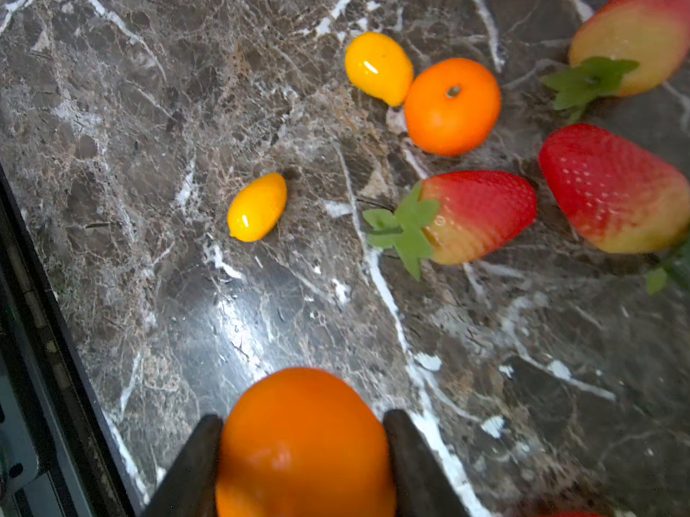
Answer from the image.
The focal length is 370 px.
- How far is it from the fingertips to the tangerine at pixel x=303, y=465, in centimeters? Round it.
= 2
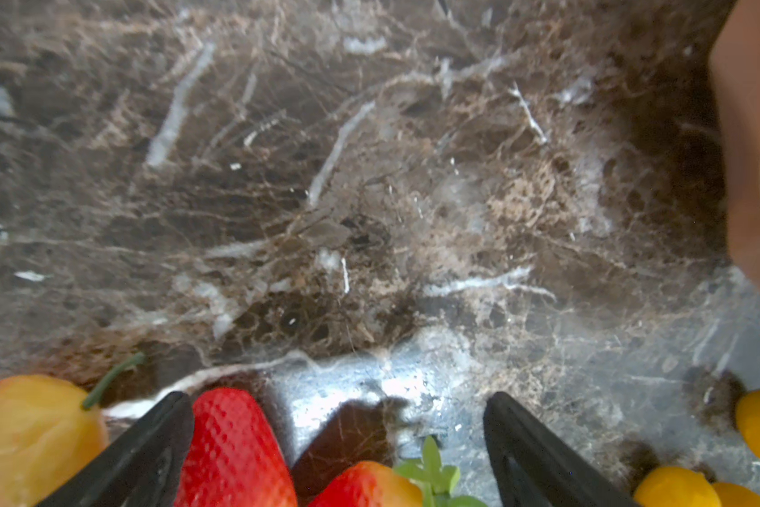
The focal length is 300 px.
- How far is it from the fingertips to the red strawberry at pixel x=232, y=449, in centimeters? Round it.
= 3
